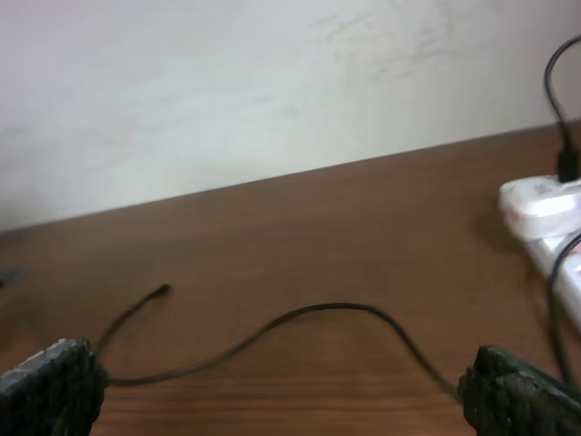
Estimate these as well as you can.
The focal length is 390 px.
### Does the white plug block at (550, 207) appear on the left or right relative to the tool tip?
right

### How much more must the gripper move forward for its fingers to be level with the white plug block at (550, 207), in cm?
21.1cm

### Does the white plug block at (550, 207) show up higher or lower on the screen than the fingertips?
higher

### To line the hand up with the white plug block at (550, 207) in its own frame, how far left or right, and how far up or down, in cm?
20.5cm to the right and 4.9cm down

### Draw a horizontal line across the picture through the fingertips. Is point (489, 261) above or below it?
above

